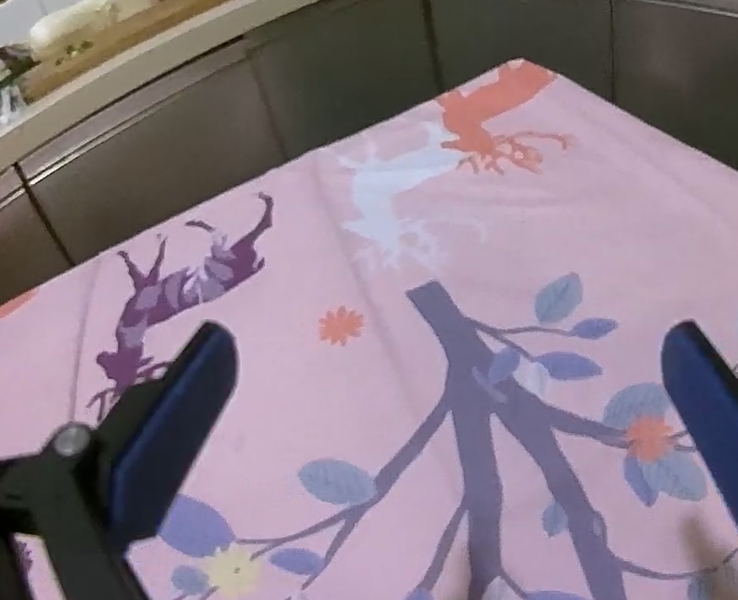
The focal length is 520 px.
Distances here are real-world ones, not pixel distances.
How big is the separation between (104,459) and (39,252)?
2.156ft

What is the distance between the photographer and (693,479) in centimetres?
21.5

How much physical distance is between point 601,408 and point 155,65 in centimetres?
63.5

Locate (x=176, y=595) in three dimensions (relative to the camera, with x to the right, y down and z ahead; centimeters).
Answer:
(-10.9, 16.7, 24.1)

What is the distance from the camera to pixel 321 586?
23.3 cm

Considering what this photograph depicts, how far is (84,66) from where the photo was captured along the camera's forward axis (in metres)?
0.59

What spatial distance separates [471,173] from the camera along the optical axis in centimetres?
41.8

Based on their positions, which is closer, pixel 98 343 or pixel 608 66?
pixel 98 343

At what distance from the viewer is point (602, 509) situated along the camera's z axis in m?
0.22

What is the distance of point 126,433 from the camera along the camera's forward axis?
0.274 ft

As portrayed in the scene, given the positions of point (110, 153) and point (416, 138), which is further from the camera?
point (110, 153)

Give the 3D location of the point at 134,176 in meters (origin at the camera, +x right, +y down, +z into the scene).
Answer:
(-0.324, -0.151, 0.648)

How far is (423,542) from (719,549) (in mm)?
143

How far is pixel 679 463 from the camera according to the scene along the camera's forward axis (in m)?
0.22

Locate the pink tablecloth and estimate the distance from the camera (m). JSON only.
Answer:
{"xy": [406, 265], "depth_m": 0.366}

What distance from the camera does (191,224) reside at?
1.564ft

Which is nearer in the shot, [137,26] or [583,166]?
[583,166]

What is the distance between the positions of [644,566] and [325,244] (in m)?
0.31
